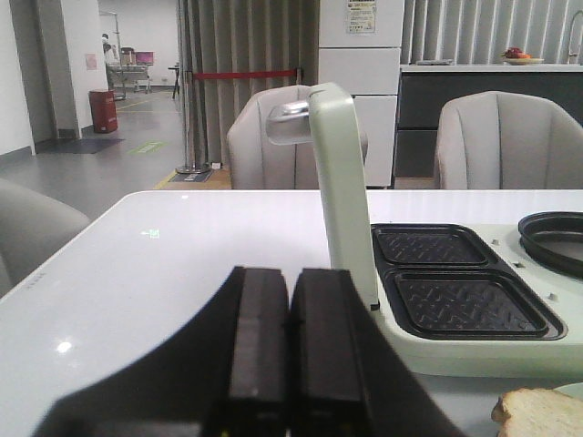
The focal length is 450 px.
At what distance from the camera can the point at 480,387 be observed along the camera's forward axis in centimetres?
38.2

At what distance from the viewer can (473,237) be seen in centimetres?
55.1

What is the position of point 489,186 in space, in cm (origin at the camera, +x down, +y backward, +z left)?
(-3.7, -137.7, -60.5)

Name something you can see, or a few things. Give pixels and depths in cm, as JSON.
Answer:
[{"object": "lid", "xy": [342, 191], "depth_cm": 31.9}]

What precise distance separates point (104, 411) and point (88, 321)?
470 millimetres

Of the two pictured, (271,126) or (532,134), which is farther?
(532,134)

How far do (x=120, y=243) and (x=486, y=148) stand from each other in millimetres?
1122

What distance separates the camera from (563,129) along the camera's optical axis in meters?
1.314

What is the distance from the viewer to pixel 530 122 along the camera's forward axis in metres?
1.360

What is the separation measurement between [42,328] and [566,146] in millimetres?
1378

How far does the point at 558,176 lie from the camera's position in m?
1.323

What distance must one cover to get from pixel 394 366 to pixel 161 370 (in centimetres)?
4.0

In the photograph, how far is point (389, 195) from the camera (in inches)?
35.47

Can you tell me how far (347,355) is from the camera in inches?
3.19

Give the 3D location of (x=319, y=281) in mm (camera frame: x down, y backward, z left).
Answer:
(20, -108, -7)

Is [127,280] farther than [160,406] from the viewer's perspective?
Yes

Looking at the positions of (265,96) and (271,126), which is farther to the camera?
(265,96)

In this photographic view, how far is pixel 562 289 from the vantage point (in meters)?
0.426
